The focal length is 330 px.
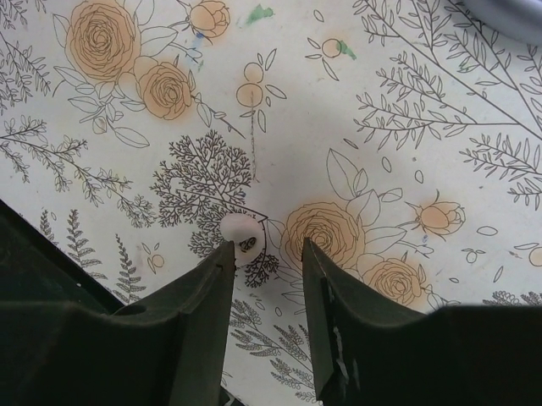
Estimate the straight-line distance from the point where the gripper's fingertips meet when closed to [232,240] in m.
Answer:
0.020

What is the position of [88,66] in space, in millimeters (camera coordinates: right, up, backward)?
(-93, 72, -168)

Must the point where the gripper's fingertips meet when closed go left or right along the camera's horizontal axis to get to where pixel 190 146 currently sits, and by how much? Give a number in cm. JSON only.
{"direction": "left", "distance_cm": 3.9}

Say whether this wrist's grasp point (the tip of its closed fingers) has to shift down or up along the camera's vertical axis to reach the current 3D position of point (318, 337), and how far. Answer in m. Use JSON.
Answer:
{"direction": "down", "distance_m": 0.020}

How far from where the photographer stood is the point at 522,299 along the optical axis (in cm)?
15.4

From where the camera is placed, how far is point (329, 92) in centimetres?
15.0

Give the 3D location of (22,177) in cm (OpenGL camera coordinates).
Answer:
(-14.3, 1.7, -18.9)

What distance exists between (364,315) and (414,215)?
0.098 m

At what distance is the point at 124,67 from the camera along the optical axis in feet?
0.540

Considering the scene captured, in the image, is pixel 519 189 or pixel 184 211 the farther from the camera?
pixel 184 211

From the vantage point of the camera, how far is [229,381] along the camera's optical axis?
19.4 centimetres

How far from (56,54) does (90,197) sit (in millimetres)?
75

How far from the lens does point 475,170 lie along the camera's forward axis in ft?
0.477

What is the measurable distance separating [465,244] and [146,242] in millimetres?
162

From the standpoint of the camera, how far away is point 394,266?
0.529 feet

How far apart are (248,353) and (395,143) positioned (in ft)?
0.447

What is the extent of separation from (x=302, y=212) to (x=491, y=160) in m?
0.086

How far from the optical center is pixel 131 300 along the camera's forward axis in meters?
0.194

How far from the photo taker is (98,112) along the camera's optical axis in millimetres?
172

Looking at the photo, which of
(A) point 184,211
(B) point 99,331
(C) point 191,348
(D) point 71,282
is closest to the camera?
(B) point 99,331

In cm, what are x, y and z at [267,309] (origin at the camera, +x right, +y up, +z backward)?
(-0.2, -5.5, -17.9)

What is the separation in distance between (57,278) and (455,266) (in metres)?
0.227

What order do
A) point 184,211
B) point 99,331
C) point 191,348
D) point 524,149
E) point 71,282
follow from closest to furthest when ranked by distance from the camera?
point 99,331 → point 191,348 → point 524,149 → point 184,211 → point 71,282

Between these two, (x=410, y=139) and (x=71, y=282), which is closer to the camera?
(x=410, y=139)

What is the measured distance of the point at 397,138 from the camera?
149 millimetres

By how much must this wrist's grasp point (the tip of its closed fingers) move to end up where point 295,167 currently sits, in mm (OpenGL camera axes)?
(13, 38, -11)

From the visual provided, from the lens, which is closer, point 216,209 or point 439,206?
point 439,206
